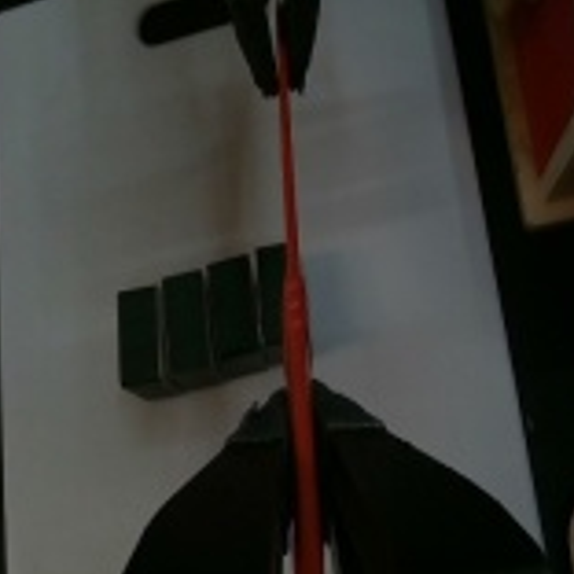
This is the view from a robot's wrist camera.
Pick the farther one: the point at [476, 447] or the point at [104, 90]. the point at [104, 90]
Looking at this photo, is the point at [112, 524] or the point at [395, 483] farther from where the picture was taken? the point at [112, 524]
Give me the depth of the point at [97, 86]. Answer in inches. 14.5 inches
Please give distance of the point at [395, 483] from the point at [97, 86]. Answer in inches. 13.1 inches
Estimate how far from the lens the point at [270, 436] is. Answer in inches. 4.3 inches
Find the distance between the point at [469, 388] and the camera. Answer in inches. 11.5 inches
